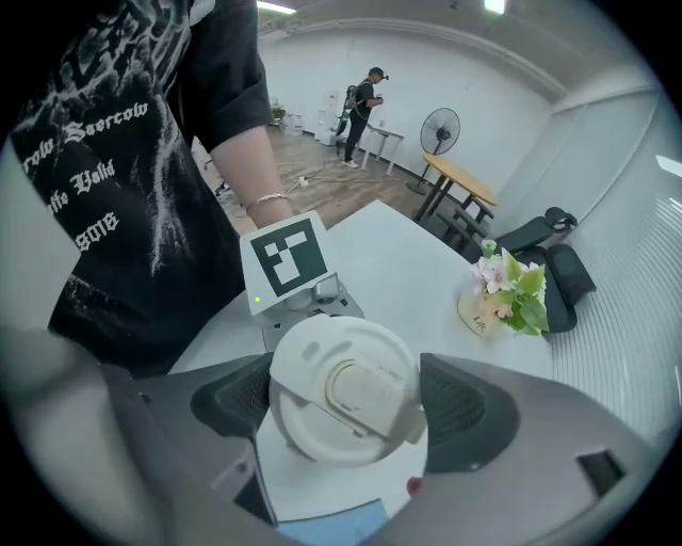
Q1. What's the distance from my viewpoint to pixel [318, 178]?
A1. 2.10 m

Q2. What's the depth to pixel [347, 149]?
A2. 2.36 m

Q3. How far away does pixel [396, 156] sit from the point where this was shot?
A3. 2.86 m

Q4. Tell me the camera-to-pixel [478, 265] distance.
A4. 0.30 m

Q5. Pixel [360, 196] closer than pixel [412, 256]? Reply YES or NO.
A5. NO

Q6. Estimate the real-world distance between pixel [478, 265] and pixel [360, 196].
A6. 2.03 m

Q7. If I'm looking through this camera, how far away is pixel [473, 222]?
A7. 0.75 m

